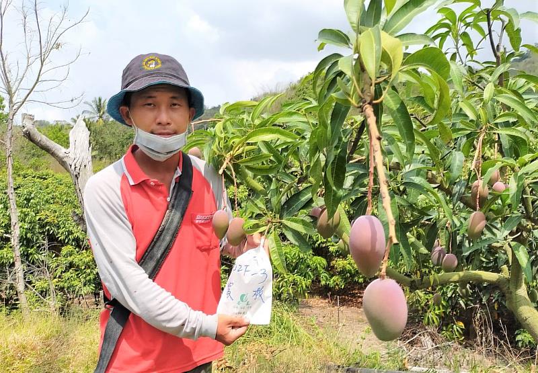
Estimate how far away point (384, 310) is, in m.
0.63
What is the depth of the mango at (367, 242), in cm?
63.2
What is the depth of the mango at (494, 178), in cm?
143.0
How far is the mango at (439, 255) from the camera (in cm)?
165.2
